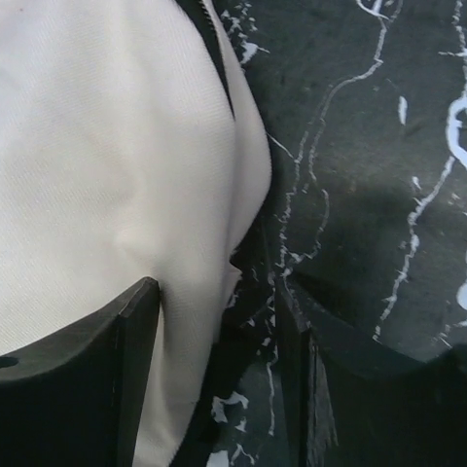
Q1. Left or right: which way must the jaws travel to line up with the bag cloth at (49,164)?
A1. Left.

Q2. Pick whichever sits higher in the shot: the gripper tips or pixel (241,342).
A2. The gripper tips.

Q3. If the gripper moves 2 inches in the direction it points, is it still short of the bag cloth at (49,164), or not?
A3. No.

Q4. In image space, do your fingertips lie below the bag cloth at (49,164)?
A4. Yes.

